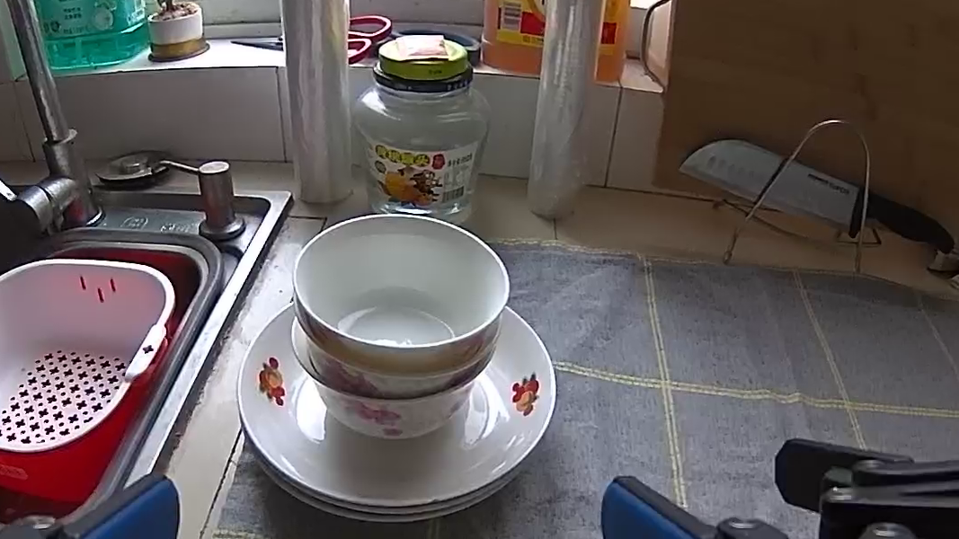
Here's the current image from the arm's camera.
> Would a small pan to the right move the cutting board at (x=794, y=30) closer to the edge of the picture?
no
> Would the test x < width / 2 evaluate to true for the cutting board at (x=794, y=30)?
no
